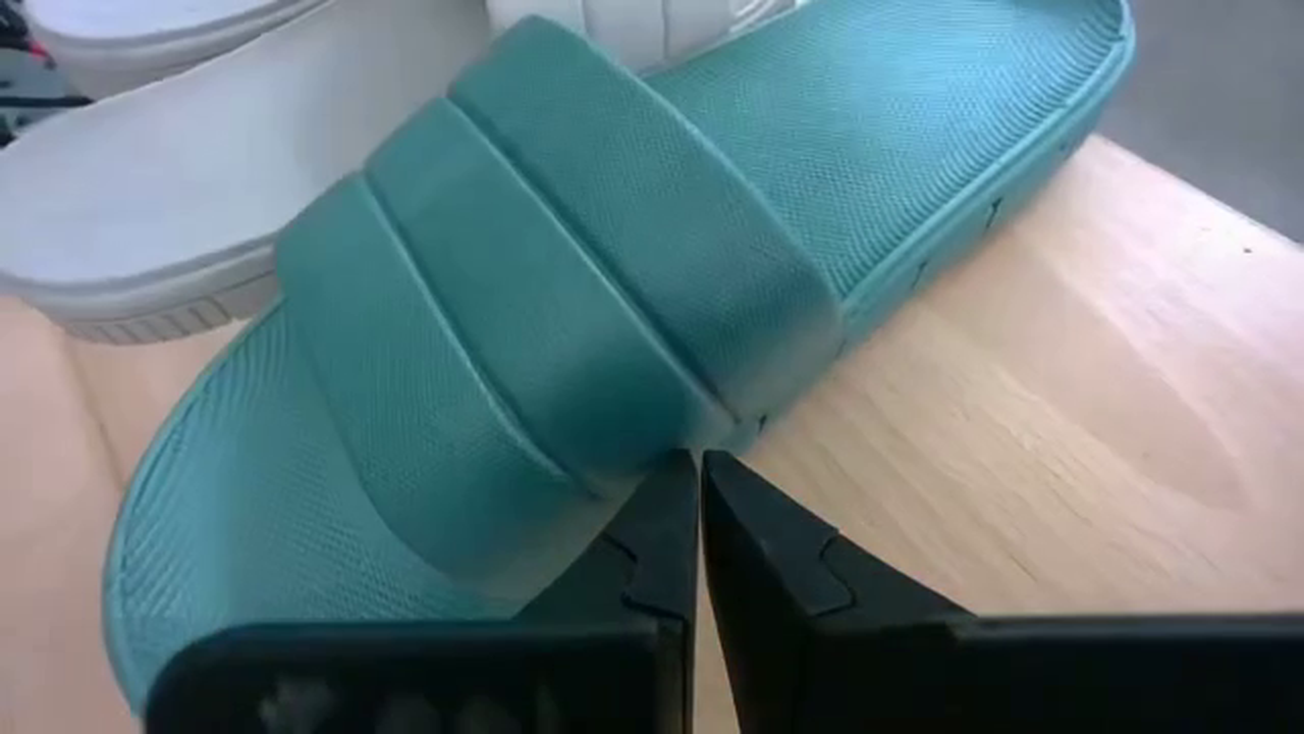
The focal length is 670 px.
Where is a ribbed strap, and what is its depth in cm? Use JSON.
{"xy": [559, 308], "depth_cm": 10.4}
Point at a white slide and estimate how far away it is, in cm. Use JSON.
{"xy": [155, 184], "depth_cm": 17.0}
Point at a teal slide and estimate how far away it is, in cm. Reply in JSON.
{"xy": [614, 247], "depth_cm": 10.5}
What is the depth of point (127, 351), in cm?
37.1
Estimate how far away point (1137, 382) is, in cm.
14.8
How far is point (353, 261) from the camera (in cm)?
11.9
